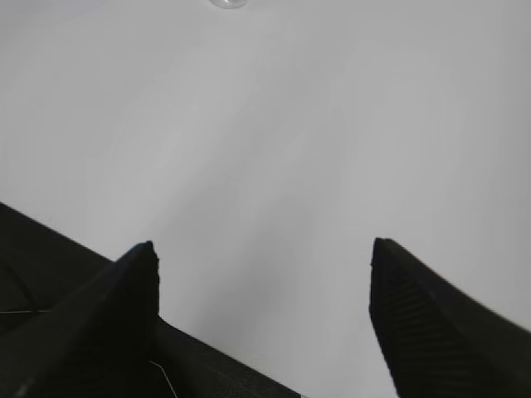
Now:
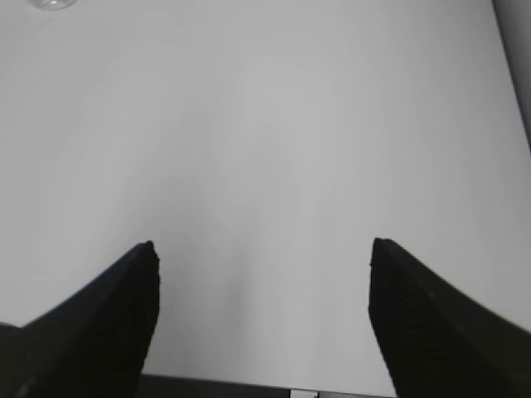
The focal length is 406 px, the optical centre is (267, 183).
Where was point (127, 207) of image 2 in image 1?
[231, 216]
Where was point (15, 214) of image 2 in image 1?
[146, 195]
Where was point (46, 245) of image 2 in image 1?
[163, 229]
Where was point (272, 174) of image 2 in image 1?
[360, 224]
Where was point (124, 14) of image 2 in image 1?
[272, 39]
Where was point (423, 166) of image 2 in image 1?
[507, 260]
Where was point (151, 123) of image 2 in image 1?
[269, 146]
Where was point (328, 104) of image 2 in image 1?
[432, 171]
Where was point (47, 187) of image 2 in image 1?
[175, 180]
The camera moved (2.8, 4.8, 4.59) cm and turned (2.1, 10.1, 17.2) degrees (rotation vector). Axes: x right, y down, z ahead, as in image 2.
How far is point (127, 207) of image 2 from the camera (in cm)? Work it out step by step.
Same point in image 1: (231, 216)
Lens distortion: small
Without the rotation = (231, 216) rotated by (-2.1, -10.1, -17.2) degrees = (172, 252)
Shift in x = 172 − 127 = 45 px
Pixels from centre = 172 − 267 = -95 px
Depth = (focal length × move right − pixels from centre × move ahead) ÷ shift = (406 × 2.8 − (-95) × 4.59) ÷ 45 = (1136.8 − (-436.05)) ÷ 45 = 1572.85 ÷ 45 = 35.0 cm
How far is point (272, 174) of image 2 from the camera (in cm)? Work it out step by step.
Same point in image 1: (360, 224)
Lens distortion: small
Without the rotation = (360, 224) rotated by (-2.1, -10.1, -17.2) degrees = (298, 219)
Shift in y = 219 − 174 = 45 px
Pixels from centre = 219 − 183 = 36 px
Depth = (focal length × move down − pixels from centre × move ahead) ÷ shift = (406 × 4.8 − 36 × 4.59) ÷ 45 = (1948.8 − 165.24) ÷ 45 = 1783.56 ÷ 45 = 39.6 cm
